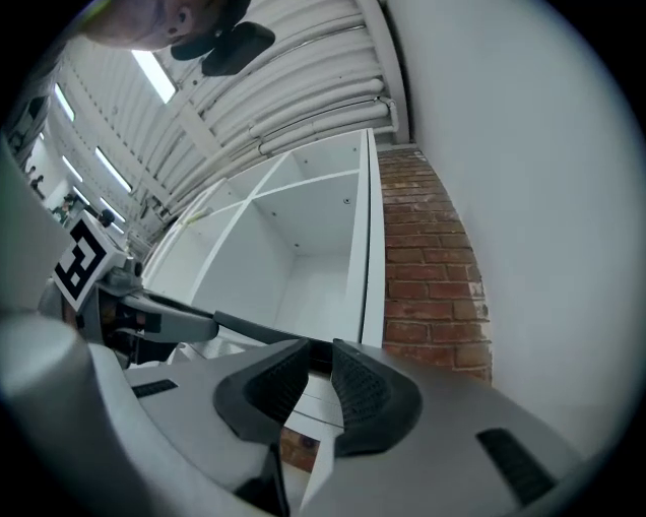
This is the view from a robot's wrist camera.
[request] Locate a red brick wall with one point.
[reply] (x=434, y=273)
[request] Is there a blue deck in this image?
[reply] No.
